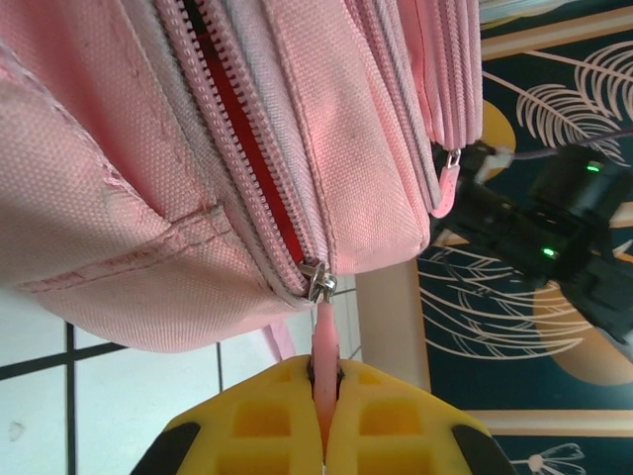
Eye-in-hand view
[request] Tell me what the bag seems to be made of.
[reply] It seems to be made of woven fabric, like canvas or nylon.
[request] Judge whether point (372, 394) lies more than 10 centimetres away from the camera.
[reply] Nope.
[request] What depth would a depth sensor at the camera report for point (387, 216) in cm? Reply in plain English.
[reply] Roughly 12.3 centimetres from the viewpoint.
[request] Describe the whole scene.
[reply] A yellow gripper is holding the pink pull tab of a zipper on a pink bag, and the zipper is partly open with red showing inside. White tiles with dark grout lines are visible at the lower left. On the right are a dark surface with pale leaf patterns and orange shapes, and a blurry black device with green lights.
[request] Camera-to-metal slider at (318, 282) range in cm? Reply in plain English.
[reply] Close to 11.0 centimetres.
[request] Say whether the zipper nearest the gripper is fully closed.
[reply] No, it's partly open.
